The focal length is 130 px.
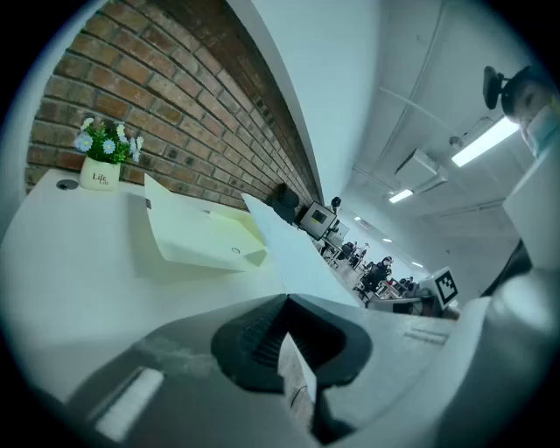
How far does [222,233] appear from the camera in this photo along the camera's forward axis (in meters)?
0.458

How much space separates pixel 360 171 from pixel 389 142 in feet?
4.837

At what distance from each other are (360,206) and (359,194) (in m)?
0.434

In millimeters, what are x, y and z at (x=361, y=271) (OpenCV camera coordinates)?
(3255, 1873, 4824)

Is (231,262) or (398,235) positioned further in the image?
(398,235)

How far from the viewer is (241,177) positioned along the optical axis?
29.33 inches

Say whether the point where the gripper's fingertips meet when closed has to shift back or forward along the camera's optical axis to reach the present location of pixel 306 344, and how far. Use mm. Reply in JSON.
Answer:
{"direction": "back", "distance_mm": 33}

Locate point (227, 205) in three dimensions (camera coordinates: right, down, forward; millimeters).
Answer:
(-345, -131, 779)

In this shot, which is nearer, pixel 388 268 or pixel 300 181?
pixel 300 181

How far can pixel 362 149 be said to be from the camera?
102.40 inches

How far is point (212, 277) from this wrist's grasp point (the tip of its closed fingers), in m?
0.230

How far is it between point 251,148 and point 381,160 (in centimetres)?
324.3

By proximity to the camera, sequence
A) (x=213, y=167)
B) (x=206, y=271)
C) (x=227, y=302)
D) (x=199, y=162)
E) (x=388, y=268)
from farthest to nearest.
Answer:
(x=388, y=268) > (x=213, y=167) > (x=199, y=162) > (x=206, y=271) > (x=227, y=302)

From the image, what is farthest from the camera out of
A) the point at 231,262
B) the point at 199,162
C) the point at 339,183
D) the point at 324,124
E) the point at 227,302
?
the point at 339,183

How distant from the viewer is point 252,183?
850 mm

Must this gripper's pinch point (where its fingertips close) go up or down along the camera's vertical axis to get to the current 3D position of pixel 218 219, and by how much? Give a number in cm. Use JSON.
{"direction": "up", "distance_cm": 8.4}

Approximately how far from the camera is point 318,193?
2393 millimetres

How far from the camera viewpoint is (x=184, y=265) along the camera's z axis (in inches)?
9.27

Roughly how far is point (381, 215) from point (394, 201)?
2.635 feet

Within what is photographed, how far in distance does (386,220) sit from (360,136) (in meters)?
3.236

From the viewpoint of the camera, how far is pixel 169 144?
341 mm

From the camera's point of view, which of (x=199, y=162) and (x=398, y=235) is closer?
(x=199, y=162)

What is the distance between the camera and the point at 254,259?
430 mm

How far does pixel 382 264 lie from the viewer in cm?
324.0

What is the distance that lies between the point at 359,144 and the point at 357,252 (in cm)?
426.3

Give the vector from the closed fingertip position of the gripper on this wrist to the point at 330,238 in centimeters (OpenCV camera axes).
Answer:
(134.1, 29.2, 350.7)

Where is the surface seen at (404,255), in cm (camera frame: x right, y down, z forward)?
(478.5, 116.6, 404.0)
